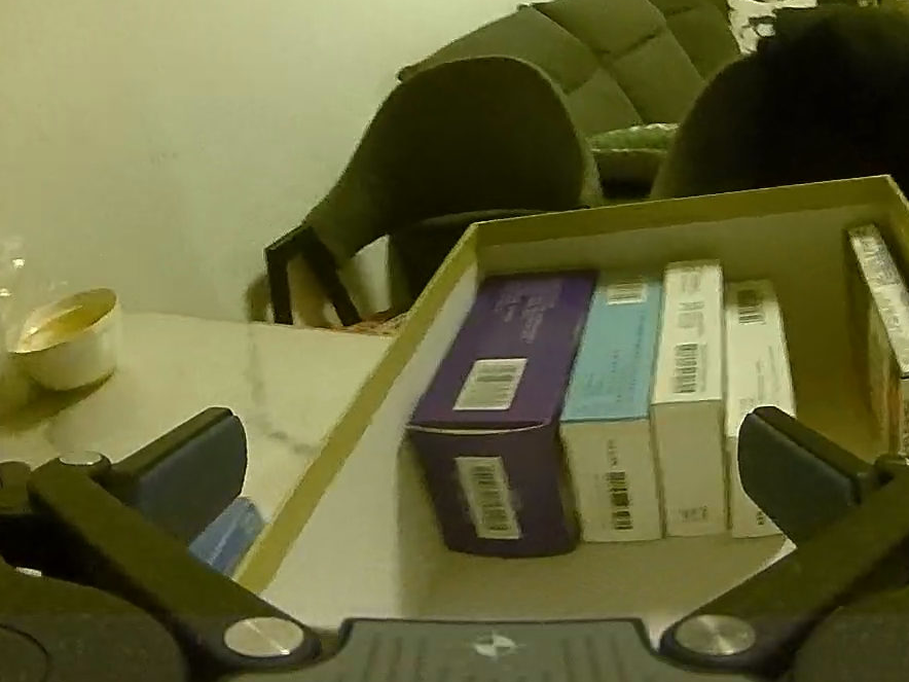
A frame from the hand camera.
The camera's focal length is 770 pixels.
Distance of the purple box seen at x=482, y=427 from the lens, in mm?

325 millimeters

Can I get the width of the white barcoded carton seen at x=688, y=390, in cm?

3.0 centimeters

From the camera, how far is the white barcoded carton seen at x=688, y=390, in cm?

31.4 centimeters

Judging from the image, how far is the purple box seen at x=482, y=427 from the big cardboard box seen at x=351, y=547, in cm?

7.9 centimeters

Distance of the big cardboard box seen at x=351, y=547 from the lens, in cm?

27.8 centimeters

